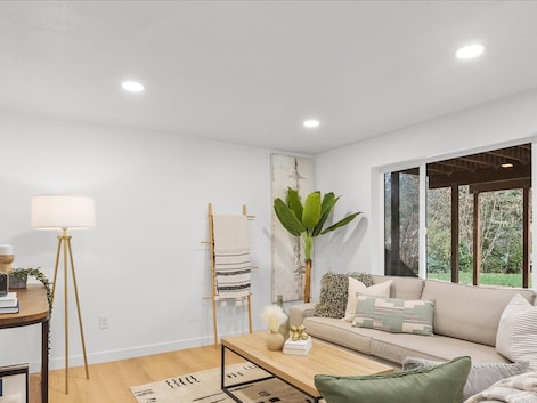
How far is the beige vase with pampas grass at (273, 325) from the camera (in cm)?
282.8
